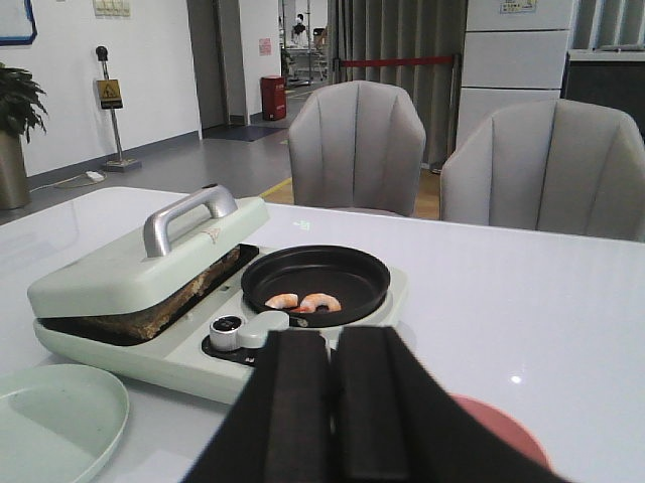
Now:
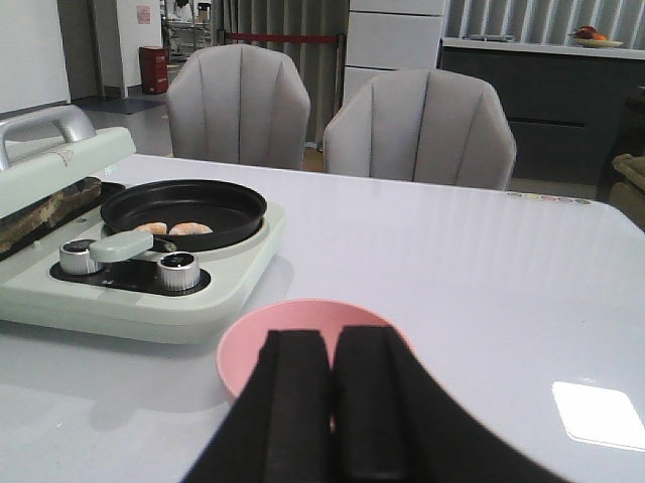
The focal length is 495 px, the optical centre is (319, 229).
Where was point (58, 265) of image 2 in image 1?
[208, 339]
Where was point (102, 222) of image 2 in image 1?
[241, 291]
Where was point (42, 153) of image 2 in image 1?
[195, 233]
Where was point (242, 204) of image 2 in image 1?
[365, 270]
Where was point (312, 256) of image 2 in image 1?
[434, 322]
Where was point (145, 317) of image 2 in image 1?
hidden
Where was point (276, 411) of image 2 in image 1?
on the gripper
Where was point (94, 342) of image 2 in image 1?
hidden
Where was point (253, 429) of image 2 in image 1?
on the gripper
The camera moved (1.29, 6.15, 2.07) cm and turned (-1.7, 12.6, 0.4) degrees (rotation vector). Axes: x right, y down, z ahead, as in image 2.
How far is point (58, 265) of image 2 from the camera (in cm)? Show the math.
Match in image 1: (208, 339)
Lens distortion: small
Without the rotation = (208, 339) rotated by (1.7, -12.6, -0.4) degrees = (88, 333)
Shift in y = 333 - 265 = 68 px
Pixels from centre = 333 - 229 = 104 px
Depth = (focal length * move down - pixels from centre * move ahead) / shift = (495 * 6.15 - 104 * 2.07) / 68 = (3044.25 - 215.28) / 68 = 2828.97 / 68 = 41.6 cm
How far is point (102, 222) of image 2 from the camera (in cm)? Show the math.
Match in image 1: (241, 291)
Lens distortion: small
Without the rotation = (241, 291) rotated by (1.7, -12.6, -0.4) degrees = (124, 280)
Shift in y = 280 - 222 = 58 px
Pixels from centre = 280 - 229 = 51 px
Depth = (focal length * move down - pixels from centre * move ahead) / shift = (495 * 6.15 - 51 * 2.07) / 58 = (3044.25 - 105.57) / 58 = 2938.68 / 58 = 50.7 cm
